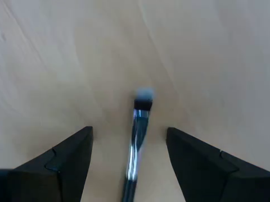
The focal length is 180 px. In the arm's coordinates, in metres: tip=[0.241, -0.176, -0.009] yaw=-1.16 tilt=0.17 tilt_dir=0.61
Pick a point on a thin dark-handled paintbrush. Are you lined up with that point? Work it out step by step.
Thin dark-handled paintbrush: at (136, 135)
Spot straight below the gripper: (129, 134)
Offset right in the image: about 0.005 m
Offset up in the image: about 0.001 m
Image right, in the arm's axes = (cos(yaw), sin(yaw)) = (cos(-1.16), sin(-1.16)) = (0.399, -0.917)
Image up, in the arm's axes = (-sin(yaw), cos(yaw)) = (0.917, 0.399)
Move = offset right * image right + offset up * image up = 0.005 * (0.399, -0.917) + 0.001 * (0.917, 0.399) = (0.003, -0.004) m
Target = tip + move = (0.241, -0.176) + (0.003, -0.004) = (0.244, -0.180) m
Distance to move = sqrt(0.003^2 + (-0.004)^2) = 0.005 m
Lined up (within 0.02 m)? 0.005 < 0.02, so yes
